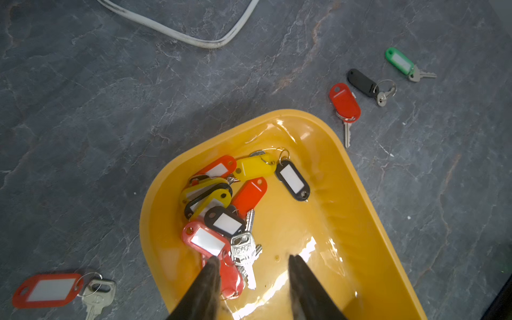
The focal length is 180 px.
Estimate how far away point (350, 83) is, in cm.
23.7
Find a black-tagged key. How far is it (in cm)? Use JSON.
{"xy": [288, 175], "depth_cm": 19.6}
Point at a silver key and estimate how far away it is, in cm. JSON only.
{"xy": [100, 299], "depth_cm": 16.0}
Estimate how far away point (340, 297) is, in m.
0.198
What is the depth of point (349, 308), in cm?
19.7
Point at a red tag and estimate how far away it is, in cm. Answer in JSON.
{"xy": [340, 95], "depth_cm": 21.9}
